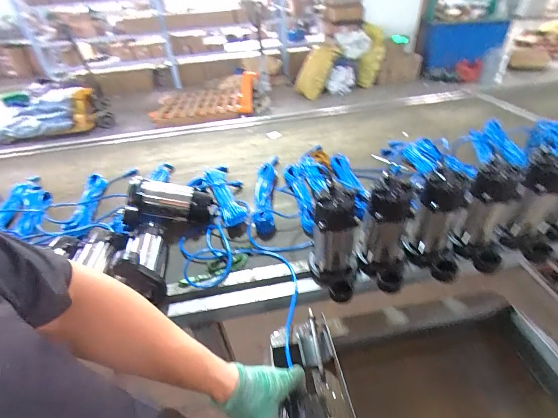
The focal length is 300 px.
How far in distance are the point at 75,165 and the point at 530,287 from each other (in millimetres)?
2253

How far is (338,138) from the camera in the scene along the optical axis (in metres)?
1.407

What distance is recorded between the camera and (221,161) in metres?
1.306

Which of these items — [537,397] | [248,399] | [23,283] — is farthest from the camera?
[537,397]

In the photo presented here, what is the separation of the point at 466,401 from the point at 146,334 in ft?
2.344

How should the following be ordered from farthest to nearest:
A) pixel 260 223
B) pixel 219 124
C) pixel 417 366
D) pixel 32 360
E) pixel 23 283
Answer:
pixel 219 124
pixel 260 223
pixel 417 366
pixel 23 283
pixel 32 360

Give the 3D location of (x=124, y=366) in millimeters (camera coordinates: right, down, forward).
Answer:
(-192, 196, 368)

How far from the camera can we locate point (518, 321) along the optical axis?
0.652 m

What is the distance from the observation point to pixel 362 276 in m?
0.761

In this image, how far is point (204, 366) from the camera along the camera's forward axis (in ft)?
1.283

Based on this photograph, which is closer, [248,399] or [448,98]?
[248,399]

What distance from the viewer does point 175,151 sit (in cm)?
147.6

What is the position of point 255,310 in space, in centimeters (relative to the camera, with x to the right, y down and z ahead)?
(-5.8, 25.3, 73.7)

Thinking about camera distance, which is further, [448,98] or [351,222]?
[448,98]

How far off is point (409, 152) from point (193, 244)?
888 millimetres

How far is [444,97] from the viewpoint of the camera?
1.756m

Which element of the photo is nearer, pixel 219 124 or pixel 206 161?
pixel 206 161

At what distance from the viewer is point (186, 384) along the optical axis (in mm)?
394

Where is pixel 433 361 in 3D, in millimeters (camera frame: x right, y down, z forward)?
(377, 372, 722)

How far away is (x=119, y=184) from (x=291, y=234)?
788mm

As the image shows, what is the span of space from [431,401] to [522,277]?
3.499 ft

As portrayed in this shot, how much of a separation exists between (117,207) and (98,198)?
94 millimetres

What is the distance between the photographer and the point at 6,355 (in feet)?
0.637
